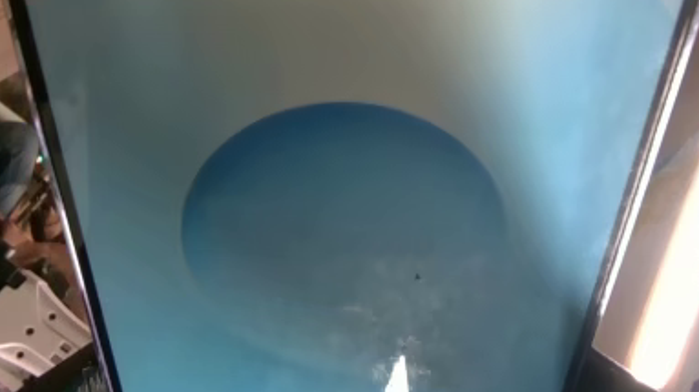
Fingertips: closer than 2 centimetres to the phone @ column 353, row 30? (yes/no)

No

